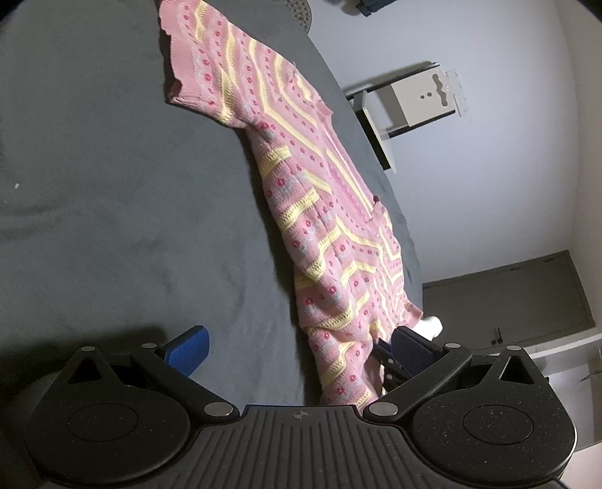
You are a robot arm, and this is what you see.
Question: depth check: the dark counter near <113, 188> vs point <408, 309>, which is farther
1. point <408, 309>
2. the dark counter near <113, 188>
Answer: 1

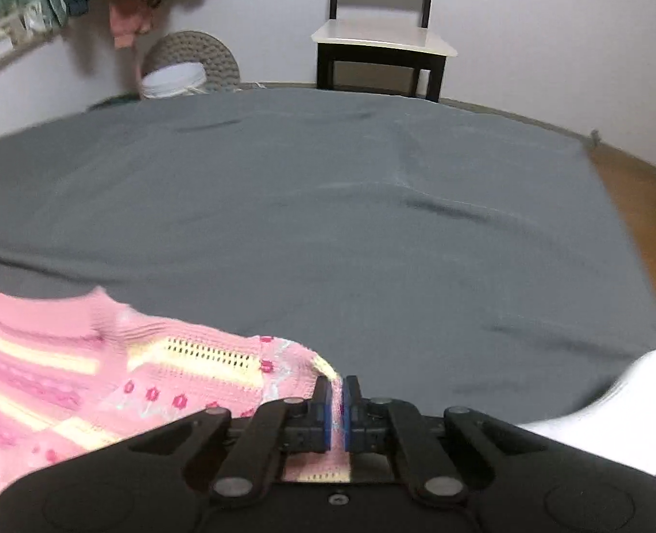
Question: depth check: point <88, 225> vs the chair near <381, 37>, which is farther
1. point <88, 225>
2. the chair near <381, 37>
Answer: 2

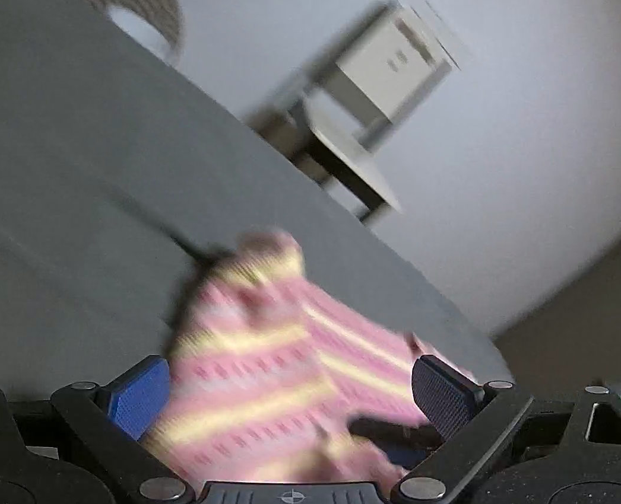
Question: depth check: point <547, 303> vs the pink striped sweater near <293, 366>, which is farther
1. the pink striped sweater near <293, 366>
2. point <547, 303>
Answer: 2

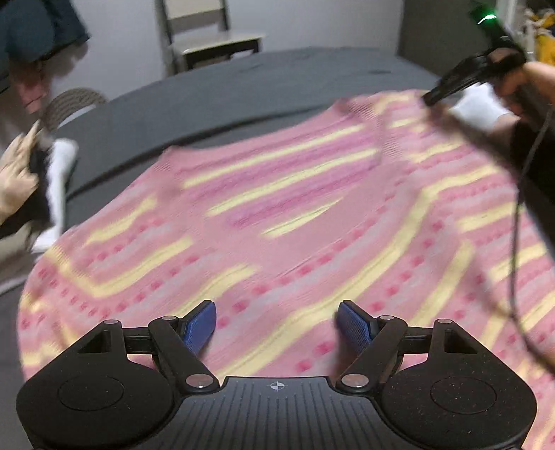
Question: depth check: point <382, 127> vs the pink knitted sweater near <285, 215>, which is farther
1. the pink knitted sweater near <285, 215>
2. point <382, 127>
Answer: 2

